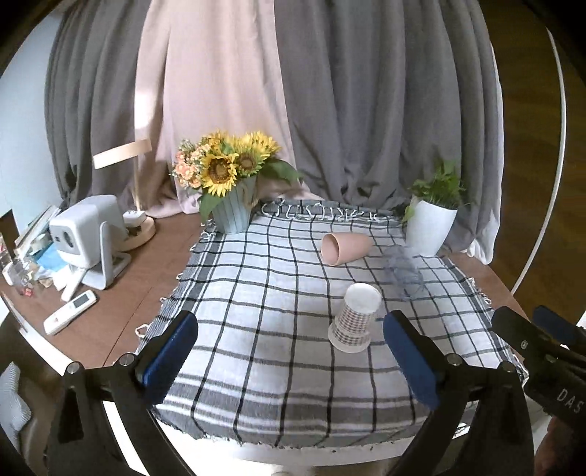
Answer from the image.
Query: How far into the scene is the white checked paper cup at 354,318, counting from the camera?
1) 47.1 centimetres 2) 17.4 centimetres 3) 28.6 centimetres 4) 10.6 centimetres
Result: 3)
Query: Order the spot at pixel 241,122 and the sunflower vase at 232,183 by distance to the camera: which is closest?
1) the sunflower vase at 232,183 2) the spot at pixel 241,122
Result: 1)
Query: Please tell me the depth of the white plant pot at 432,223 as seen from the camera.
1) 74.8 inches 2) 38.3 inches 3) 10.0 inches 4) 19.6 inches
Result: 4)
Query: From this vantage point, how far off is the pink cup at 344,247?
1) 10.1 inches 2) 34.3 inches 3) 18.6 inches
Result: 3)
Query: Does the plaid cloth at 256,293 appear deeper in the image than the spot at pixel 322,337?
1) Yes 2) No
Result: 1)
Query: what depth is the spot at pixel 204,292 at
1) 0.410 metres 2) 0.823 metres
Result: 1)
